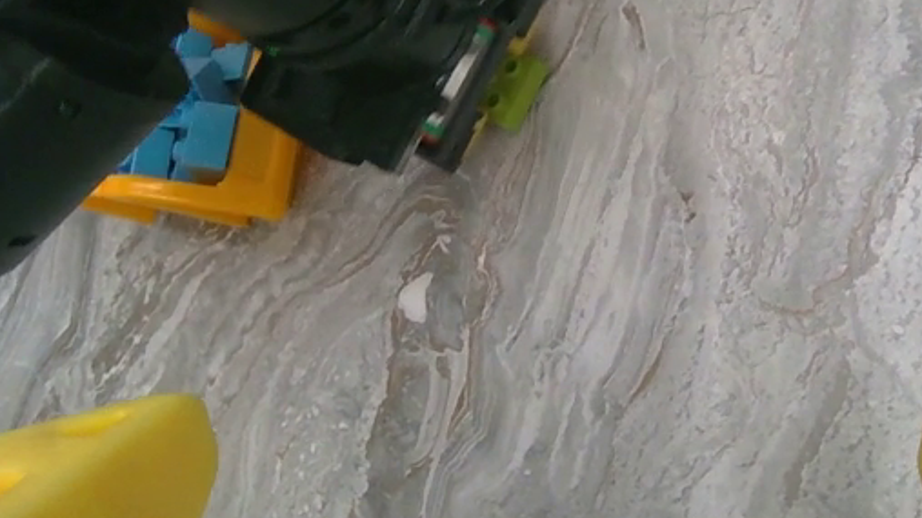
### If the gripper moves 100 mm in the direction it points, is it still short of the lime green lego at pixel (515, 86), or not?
Yes

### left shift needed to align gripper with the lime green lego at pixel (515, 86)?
Yes

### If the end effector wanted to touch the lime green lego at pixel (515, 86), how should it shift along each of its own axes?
Left by 20 mm, down by 28 mm, forward by 221 mm

